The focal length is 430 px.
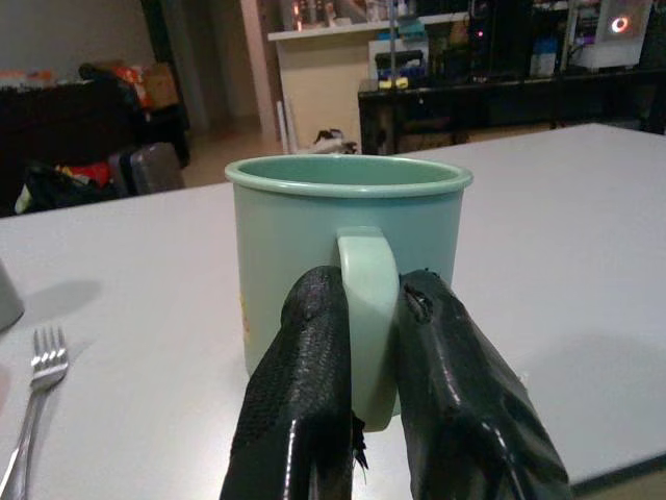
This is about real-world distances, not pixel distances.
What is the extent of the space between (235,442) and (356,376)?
0.095 ft

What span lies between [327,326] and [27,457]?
0.273m

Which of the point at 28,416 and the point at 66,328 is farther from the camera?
the point at 66,328

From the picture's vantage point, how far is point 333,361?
6.5 centimetres

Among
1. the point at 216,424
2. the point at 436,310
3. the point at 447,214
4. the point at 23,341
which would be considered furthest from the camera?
the point at 23,341

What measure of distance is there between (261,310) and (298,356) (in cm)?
6.5

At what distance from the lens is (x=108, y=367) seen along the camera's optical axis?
319 mm

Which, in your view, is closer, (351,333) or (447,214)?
(351,333)

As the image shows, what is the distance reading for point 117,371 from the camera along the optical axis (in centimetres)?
31.3

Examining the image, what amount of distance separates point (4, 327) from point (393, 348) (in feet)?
1.423

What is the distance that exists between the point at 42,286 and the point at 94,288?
6.7cm

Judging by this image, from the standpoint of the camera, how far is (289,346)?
6.8 centimetres

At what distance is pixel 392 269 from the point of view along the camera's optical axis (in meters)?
0.088

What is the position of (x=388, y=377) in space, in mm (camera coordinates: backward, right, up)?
(-87, 11, -26)

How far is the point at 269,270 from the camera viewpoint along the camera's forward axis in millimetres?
119

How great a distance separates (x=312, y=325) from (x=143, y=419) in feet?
0.822

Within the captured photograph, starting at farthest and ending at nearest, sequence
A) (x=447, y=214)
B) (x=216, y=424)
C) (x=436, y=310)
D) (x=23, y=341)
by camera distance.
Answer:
(x=23, y=341), (x=216, y=424), (x=447, y=214), (x=436, y=310)

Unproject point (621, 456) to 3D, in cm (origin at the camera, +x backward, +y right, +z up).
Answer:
(-21.1, 14.6, -10.4)

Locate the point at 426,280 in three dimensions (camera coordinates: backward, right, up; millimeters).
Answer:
(-86, 19, -6)

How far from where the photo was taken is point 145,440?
0.255 meters

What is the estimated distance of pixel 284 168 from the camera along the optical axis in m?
0.174

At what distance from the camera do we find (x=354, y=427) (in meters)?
0.087

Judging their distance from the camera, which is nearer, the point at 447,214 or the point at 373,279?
the point at 373,279
